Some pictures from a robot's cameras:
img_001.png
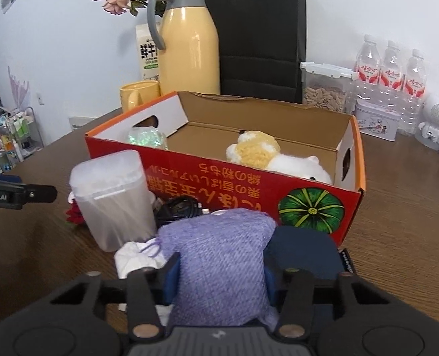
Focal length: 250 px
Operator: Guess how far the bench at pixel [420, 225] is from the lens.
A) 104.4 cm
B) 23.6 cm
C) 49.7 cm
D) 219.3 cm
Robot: B
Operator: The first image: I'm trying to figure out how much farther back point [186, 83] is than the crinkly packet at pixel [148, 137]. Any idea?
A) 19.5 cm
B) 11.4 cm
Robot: A
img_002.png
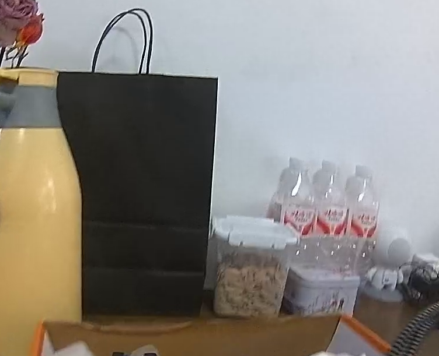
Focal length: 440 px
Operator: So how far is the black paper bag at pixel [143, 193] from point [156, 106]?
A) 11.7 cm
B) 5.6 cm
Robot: A
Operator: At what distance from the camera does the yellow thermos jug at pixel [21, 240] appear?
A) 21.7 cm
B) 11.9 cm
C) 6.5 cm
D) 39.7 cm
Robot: D
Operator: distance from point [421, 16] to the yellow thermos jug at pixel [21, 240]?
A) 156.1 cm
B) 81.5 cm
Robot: B
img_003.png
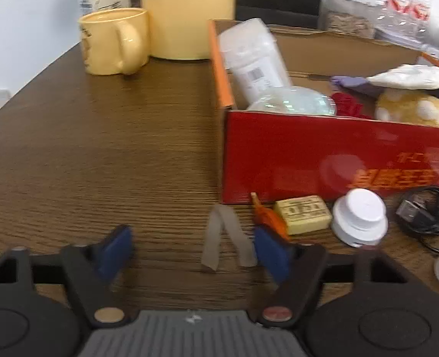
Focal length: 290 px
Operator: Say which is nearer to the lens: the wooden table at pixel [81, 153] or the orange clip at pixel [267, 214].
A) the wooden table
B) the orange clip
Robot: B
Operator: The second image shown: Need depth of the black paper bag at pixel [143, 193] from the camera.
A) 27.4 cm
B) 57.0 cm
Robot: B
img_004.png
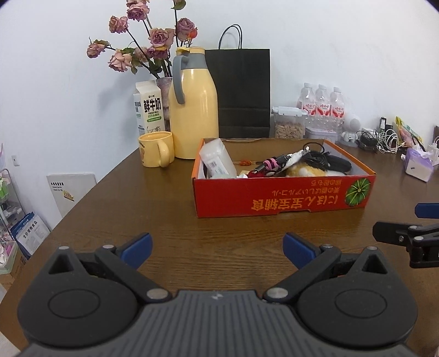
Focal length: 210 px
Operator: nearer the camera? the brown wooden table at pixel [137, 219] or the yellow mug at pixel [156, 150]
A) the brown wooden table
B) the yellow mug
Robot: A
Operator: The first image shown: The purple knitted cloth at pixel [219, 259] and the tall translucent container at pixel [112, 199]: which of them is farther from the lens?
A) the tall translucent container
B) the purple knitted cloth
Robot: A
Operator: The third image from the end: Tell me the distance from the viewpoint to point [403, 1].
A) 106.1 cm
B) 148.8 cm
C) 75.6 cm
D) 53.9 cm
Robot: C
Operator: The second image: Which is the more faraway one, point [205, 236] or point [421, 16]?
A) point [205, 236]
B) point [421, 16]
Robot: B
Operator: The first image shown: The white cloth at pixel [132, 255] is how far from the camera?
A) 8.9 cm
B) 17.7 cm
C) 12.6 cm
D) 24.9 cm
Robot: B
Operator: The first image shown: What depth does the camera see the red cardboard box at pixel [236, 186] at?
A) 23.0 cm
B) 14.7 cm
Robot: A
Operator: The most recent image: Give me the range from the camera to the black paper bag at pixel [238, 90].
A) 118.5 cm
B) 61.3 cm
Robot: B
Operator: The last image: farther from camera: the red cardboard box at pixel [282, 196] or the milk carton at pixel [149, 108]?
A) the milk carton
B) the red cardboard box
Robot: A
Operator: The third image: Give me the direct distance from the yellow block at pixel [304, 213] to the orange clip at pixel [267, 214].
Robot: 2.4 cm
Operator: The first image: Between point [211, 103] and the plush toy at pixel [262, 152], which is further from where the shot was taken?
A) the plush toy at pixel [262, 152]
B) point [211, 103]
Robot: B
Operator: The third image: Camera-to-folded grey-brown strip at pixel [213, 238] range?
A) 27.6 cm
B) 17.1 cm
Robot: B
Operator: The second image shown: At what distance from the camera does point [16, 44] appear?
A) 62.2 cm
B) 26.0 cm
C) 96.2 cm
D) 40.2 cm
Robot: D
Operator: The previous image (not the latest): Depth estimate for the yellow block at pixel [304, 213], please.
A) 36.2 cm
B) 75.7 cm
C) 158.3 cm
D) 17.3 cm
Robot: D
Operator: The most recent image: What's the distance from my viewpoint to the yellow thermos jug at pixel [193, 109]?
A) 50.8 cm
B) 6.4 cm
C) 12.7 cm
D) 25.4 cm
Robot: A
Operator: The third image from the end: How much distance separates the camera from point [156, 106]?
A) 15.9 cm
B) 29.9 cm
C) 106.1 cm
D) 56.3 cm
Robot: D
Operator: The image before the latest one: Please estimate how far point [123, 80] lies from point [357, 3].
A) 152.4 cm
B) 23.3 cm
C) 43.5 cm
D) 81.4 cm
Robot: C
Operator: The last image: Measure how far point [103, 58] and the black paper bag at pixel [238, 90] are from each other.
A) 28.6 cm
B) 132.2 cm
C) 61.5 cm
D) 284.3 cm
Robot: C
